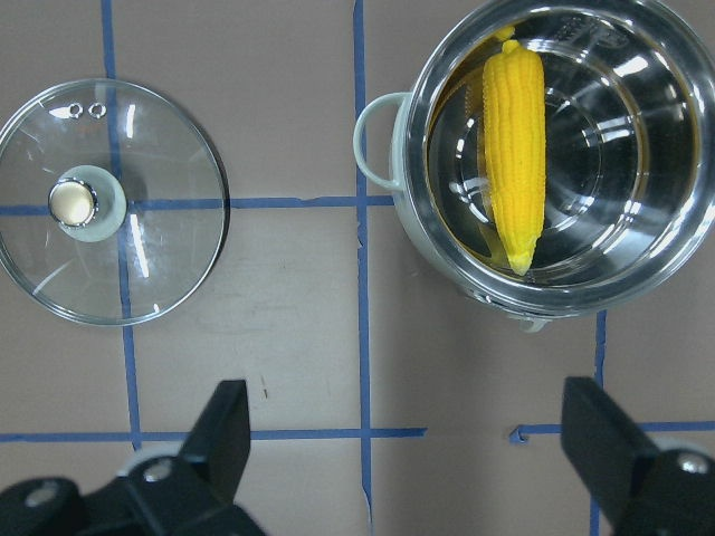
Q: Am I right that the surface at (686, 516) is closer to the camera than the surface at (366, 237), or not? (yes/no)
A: yes
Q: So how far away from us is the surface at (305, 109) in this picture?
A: 19.7 inches
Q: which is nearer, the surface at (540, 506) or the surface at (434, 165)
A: the surface at (434, 165)
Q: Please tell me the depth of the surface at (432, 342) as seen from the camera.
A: 20.7 inches
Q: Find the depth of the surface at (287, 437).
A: 21.2 inches
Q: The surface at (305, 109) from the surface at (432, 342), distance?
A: 10.2 inches
